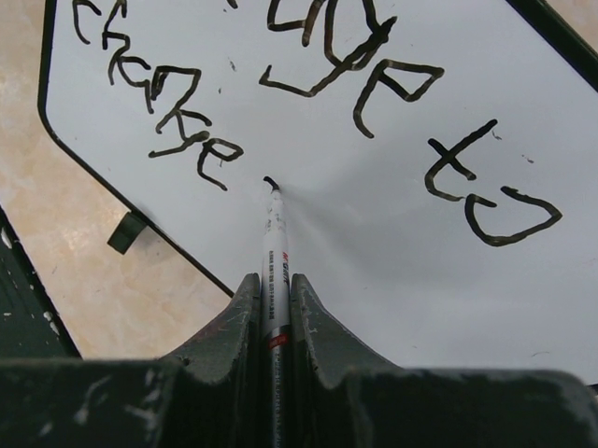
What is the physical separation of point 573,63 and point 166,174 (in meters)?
0.185

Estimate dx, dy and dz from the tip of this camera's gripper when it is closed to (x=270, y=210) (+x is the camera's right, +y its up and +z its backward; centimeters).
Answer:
(-0.5, 2.7, -2.2)

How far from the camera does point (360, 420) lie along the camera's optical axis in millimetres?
30

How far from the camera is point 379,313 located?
0.210 metres

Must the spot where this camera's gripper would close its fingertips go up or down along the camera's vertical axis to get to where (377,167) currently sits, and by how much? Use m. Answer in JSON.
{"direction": "up", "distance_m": 0.044}

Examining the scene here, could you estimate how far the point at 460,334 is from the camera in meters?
0.194

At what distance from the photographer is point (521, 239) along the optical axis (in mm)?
153

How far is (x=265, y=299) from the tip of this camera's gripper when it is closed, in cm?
3.7

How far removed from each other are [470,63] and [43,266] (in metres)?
0.279

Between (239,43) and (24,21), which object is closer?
(239,43)

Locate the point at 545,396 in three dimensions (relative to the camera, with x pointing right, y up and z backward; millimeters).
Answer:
(20, -14, -32)

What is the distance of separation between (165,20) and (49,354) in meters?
0.233

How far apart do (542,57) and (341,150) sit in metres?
0.074

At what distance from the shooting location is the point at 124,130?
8.53 inches

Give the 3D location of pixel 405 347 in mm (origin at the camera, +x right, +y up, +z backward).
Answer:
(57, -66, -216)

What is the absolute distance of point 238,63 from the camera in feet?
0.536

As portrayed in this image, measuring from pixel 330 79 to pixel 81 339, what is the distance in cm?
24.3

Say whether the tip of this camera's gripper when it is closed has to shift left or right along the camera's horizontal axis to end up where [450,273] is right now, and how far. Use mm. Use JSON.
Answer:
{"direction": "right", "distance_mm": 73}

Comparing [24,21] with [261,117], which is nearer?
[261,117]

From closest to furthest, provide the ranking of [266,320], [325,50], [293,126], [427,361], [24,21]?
[266,320] → [325,50] → [293,126] → [427,361] → [24,21]

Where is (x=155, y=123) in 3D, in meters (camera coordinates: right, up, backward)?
(-0.073, 0.051, -0.204)

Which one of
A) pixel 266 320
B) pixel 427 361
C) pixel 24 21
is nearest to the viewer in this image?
pixel 266 320

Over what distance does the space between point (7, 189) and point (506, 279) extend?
29.9 cm

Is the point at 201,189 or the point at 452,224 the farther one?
the point at 201,189

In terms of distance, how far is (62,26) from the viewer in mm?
194

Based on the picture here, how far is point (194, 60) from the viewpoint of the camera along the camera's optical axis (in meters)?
0.172

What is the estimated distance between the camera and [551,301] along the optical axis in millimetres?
161
